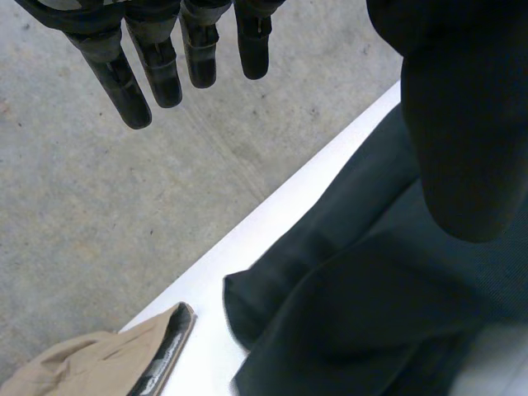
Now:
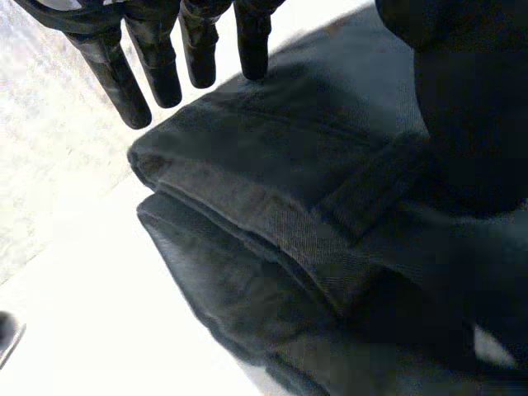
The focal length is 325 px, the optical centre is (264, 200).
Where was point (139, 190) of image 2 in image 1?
[265, 221]
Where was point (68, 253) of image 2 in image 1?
[211, 271]
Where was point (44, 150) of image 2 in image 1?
[191, 191]
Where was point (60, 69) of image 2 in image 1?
[206, 130]
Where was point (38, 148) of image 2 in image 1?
[187, 190]
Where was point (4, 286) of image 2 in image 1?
[159, 298]
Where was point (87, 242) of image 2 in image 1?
[228, 261]
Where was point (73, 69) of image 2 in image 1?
[215, 130]
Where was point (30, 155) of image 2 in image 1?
[182, 195]
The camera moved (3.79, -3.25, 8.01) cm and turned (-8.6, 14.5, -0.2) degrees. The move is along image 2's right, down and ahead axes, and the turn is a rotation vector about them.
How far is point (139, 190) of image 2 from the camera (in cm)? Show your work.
Match in image 1: (265, 221)
Lens distortion: small
Corrected for the turn = (265, 221) rotated by (8.6, -14.5, 0.2) degrees = (181, 172)
Shift in x = 181 - 139 = 42 px
Pixels from centre = 181 - 264 = -83 px
Depth = (focal length * move right - pixels from centre * move ahead) / shift = (325 * 3.79 - (-83) * 8.01) / 42 = (1231.75 - (-664.83)) / 42 = 1896.58 / 42 = 45.2 cm
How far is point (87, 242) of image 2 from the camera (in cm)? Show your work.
Match in image 1: (228, 261)
Lens distortion: small
Corrected for the turn = (228, 261) rotated by (8.6, -14.5, 0.2) degrees = (142, 213)
Shift in x = 142 - 87 = 55 px
Pixels from centre = 142 - 264 = -122 px
Depth = (focal length * move right - pixels from centre * move ahead) / shift = (325 * 3.79 - (-122) * 8.01) / 55 = (1231.75 - (-977.22)) / 55 = 2208.97 / 55 = 40.2 cm
